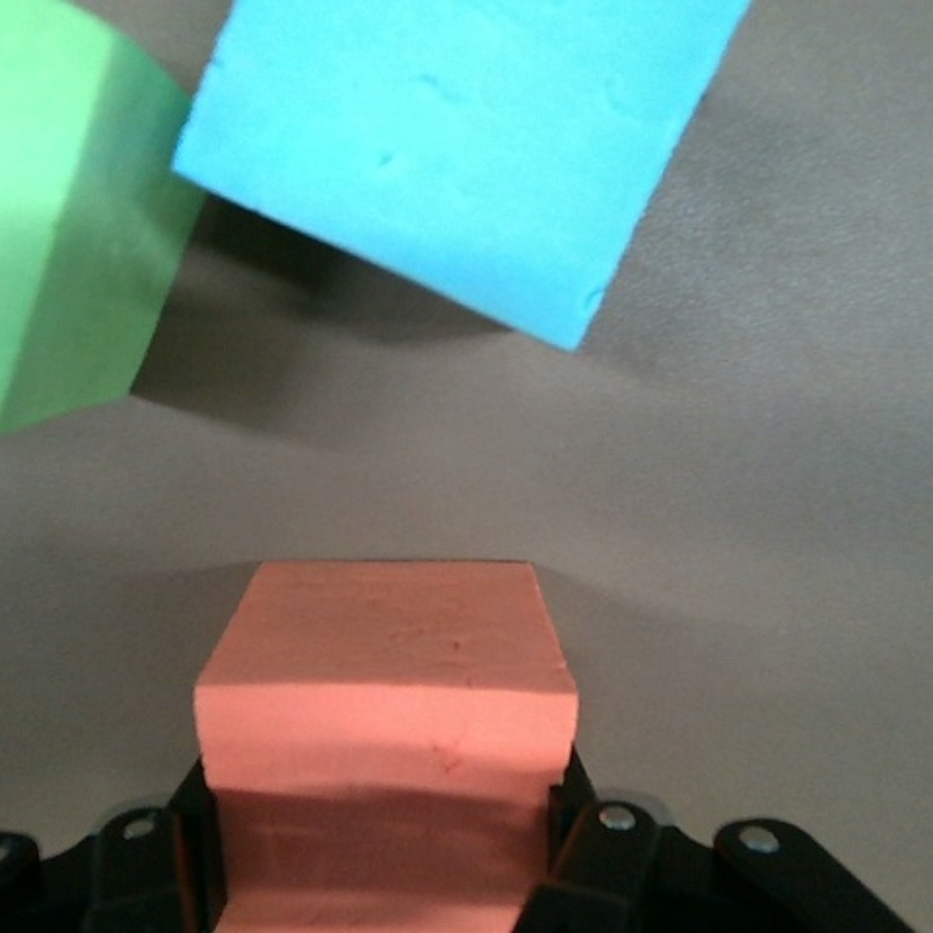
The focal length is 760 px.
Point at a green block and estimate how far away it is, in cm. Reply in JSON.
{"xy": [4, 212], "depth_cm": 10.1}
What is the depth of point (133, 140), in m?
0.11
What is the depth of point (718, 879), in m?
0.10
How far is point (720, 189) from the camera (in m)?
0.16
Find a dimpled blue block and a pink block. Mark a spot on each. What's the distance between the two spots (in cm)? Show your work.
Dimpled blue block: pixel (475, 146), depth ≈ 10.0 cm
Pink block: pixel (389, 704), depth ≈ 11.6 cm
Offset across the image ≈ 8.0 cm
Depth offset = 11.6 − 10.0 = 1.6 cm
Total distance = √(offset across the image² + depth offset²) = √(8.0² + 1.6²) = 8.2 cm
